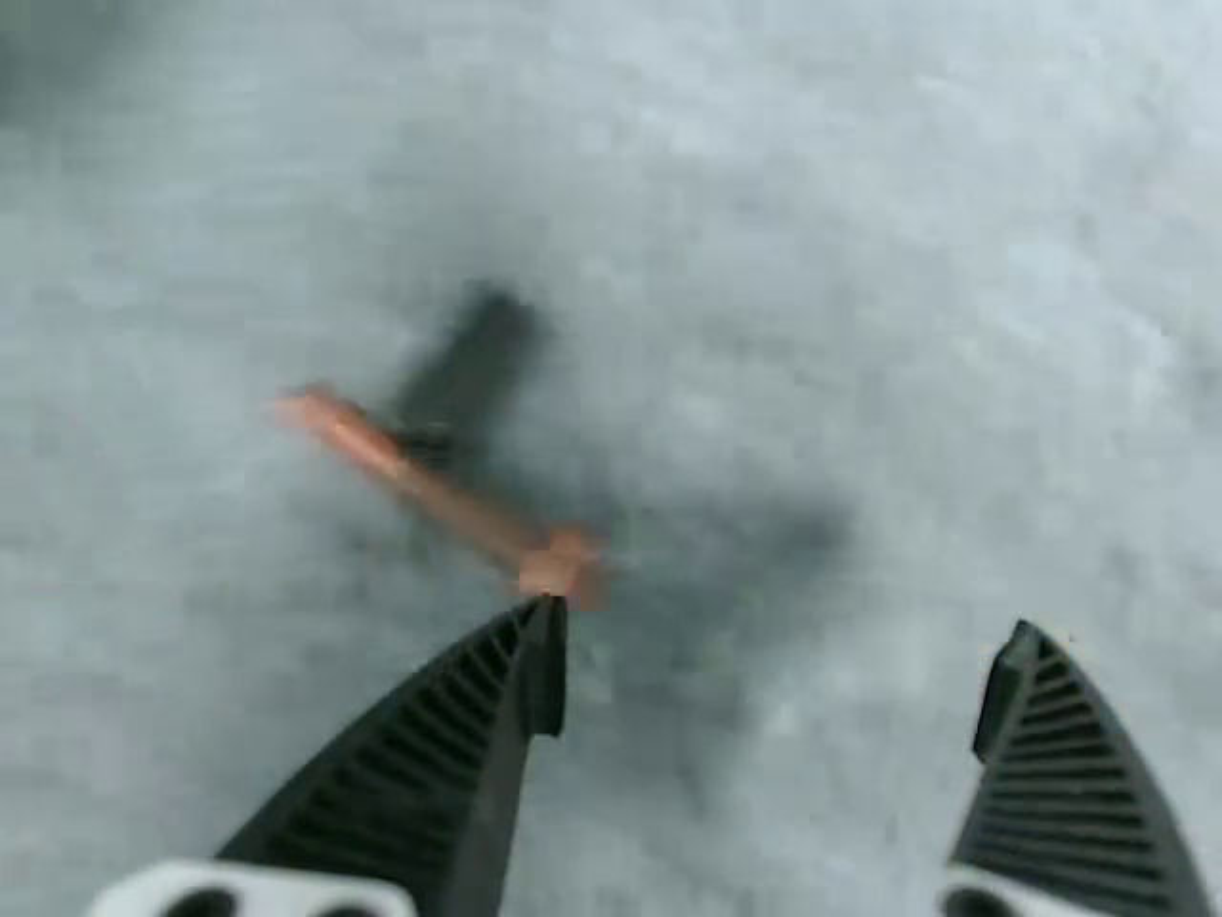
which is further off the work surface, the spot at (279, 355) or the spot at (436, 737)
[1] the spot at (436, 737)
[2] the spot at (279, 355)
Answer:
1
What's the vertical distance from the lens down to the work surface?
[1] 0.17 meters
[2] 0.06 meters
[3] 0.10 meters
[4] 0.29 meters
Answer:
1
